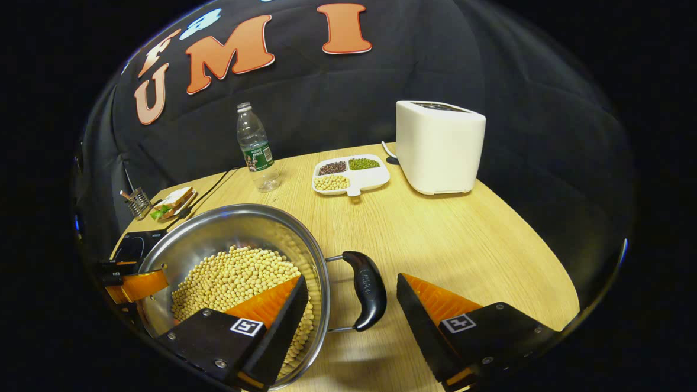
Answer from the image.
estimated depth of point (471,187): 0.28 metres
point (294,104) depth from viewpoint: 0.52 metres
point (195,142) farther than point (296,70) by: 0.07 metres
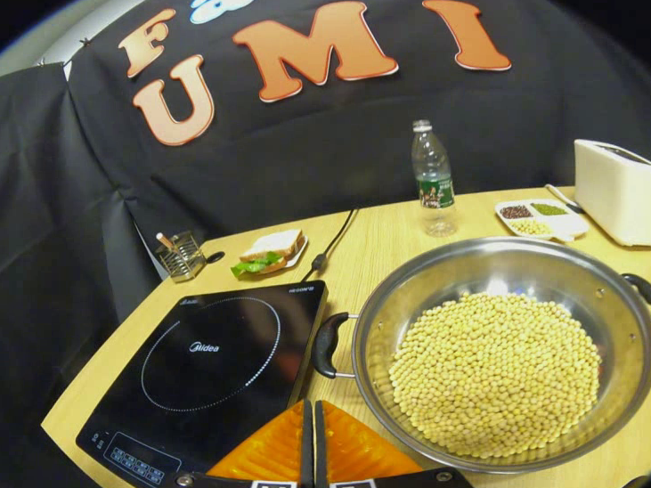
estimated depth of point (281,397): 0.21 metres
point (205,321) depth from viewpoint: 0.34 metres
point (459,205) farther than point (495,207) by: 0.09 metres
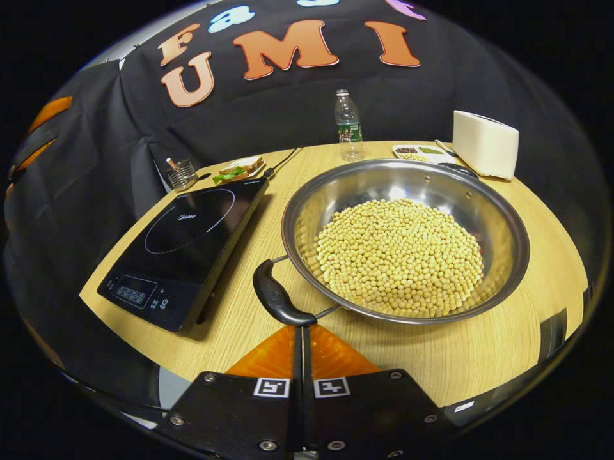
estimated depth of point (256,280): 0.16 metres
point (325,346) depth from viewpoint: 0.10 metres
point (345,189) farther than point (439,229) by: 0.06 metres
